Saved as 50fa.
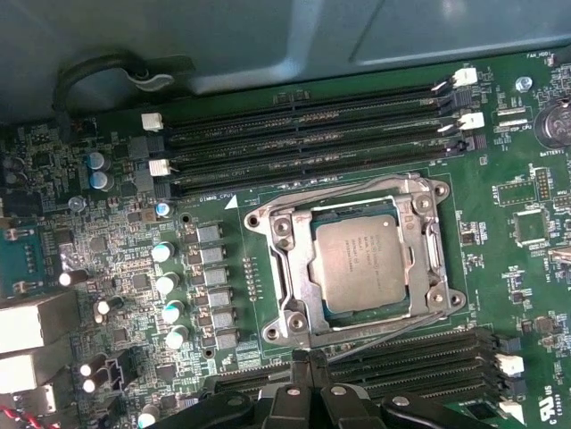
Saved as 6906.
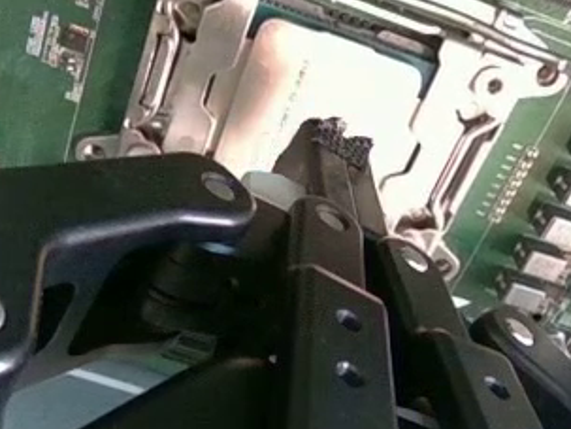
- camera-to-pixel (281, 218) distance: 12.9 cm
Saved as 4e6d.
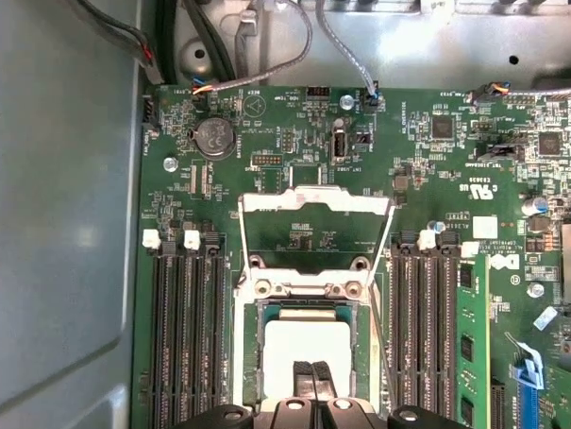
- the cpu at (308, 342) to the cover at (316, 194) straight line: 8.3 cm
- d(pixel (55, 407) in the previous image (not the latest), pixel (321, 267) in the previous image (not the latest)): 11.9 cm
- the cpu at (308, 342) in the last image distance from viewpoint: 18.5 cm
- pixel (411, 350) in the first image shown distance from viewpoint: 17.3 cm
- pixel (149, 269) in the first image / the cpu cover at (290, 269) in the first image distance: 6.8 cm
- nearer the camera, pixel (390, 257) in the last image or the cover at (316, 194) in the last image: The cover at (316, 194) in the last image
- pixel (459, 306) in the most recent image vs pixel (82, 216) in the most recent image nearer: Pixel (82, 216) in the most recent image
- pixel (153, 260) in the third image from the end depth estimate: 17.0 cm
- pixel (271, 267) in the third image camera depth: 19.7 cm
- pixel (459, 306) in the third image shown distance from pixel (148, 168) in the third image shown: 17.8 cm
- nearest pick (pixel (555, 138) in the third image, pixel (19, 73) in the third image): Pixel (19, 73) in the third image
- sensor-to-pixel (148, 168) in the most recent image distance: 20.2 cm
